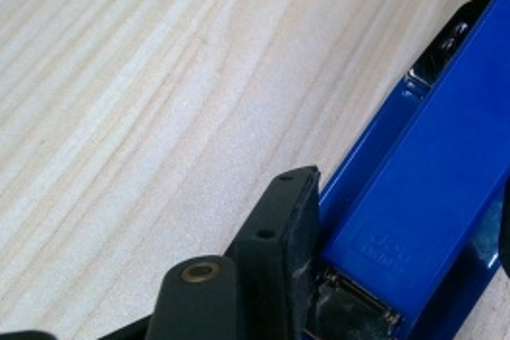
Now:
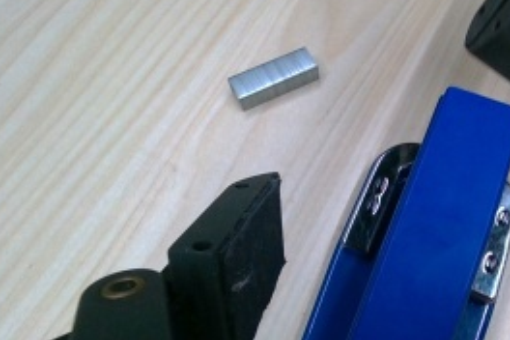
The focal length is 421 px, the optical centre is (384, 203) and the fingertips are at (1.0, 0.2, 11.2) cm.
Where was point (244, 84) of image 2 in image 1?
out of view
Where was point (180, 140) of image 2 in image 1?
[208, 11]
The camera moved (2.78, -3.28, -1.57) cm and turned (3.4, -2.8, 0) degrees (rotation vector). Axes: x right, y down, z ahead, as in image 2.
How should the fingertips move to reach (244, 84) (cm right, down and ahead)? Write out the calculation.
In image 1: out of view, so can't triangulate
Depth ≈ 17.1 cm
Right of the camera = (x − centre x) × depth / focal length = (244 − 384) × 17.1 / 421 = -5.7 cm
Down from the camera = (y − centre y) × depth / focal length = (84 − 203) × 17.1 / 421 = -4.8 cm
Offset = (right, down, depth) − fingertips = (-5.7, -4.8, 17.1) − (1.0, 0.2, 11.2) = (-6.7, -5.0, 5.9) cm
Between the fingers? no
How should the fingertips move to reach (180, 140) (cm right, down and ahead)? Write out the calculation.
In image 1: (208, 11)
Lens distortion: small
With the camera's turn undone = (208, 11) rotated by (-3.4, 2.8, 0) degrees = (236, 44)
Shift in y = 44 − 140 = -96 px
Pixels from centre = 44 − 203 = -159 px
Depth = (focal length × move down − pixels from centre × move ahead) / shift = (421 × (-3.28) − (-159) × (-1.57)) / (-96) = (-1380.88 − 249.63) / (-96) = -1630.51 / (-96) = 17.0 cm
Right of the camera = (x − centre x) × depth / focal length = (180 − 384) × 17.0 / 421 = -8.2 cm
Down from the camera = (y − centre y) × depth / focal length = (140 − 203) × 17.0 / 421 = -2.5 cm
Offset = (right, down, depth) − fingertips = (-8.2, -2.5, 17.0) − (1.0, 0.2, 11.2) = (-9.2, -2.7, 5.8) cm
Between the fingers? no
